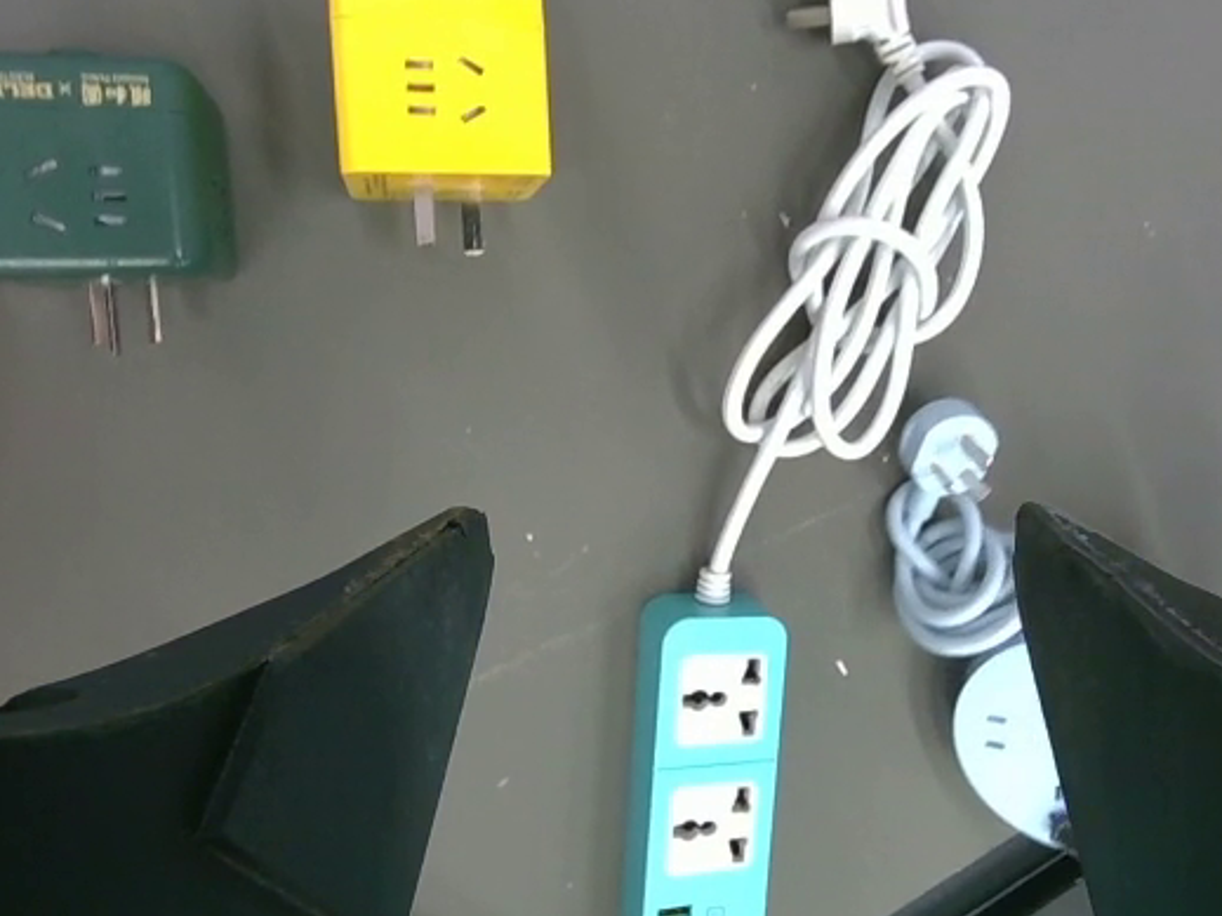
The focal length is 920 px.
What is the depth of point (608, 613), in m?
0.352
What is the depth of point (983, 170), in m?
0.358
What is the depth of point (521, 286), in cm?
33.1
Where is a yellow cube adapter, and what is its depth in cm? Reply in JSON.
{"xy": [439, 76], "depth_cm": 26.2}
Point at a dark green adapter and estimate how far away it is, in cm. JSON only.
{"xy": [95, 163], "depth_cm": 23.6}
